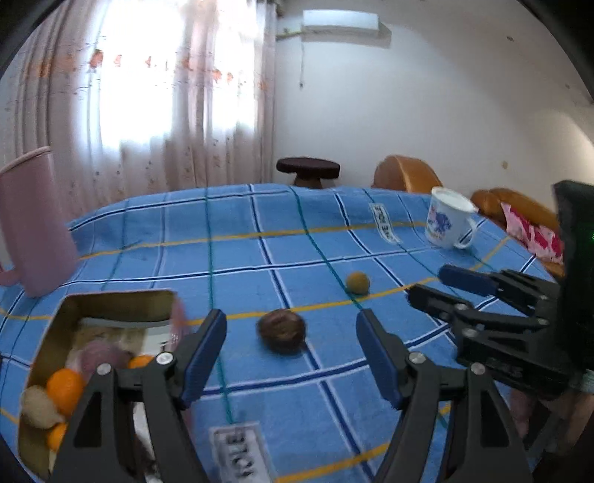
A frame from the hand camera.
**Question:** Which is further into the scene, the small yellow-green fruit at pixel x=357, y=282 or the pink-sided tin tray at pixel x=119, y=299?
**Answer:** the small yellow-green fruit

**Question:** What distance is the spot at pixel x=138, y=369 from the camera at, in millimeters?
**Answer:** 67 mm

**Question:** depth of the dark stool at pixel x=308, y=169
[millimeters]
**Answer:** 1917 mm

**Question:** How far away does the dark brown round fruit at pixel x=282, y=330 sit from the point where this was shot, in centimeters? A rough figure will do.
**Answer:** 18 cm

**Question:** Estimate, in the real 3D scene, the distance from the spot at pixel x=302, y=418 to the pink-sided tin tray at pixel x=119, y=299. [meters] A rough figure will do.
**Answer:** 0.19 m

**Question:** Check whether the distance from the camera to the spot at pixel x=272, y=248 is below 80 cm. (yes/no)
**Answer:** yes

